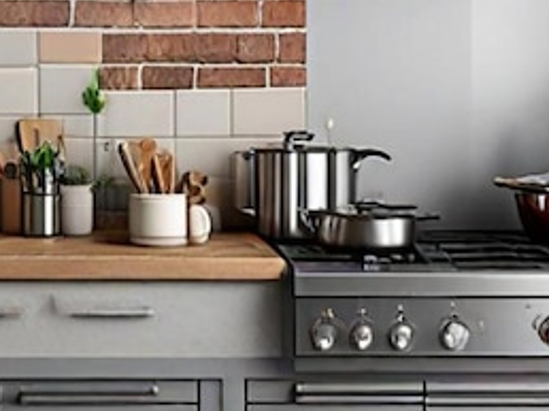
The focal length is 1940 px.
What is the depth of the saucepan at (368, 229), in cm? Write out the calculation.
Edges: (304, 225), (417, 230)
Actual size ≈ 24.8 cm
Size in pixels = √((417 − 304)² + (230 − 225)²) = 113 px
Depth = focal length × actual size ÷ size in pixels = 1940 × 24.8 ÷ 113 = 425.8 cm
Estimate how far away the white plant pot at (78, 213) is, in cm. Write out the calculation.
Edges: (77, 184), (77, 237)
Actual size ≈ 12.6 cm
Size in pixels = 237 − 184 = 53 px
Depth = focal length × actual size ÷ size in pixels = 1940 × 12.6 ÷ 53 = 461.2 cm
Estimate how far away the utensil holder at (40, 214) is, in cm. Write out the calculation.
Edges: (40, 191), (40, 238)
Actual size ≈ 11.0 cm
Size in pixels = 238 − 191 = 47 px
Depth = focal length × actual size ÷ size in pixels = 1940 × 11.0 ÷ 47 = 454.0 cm
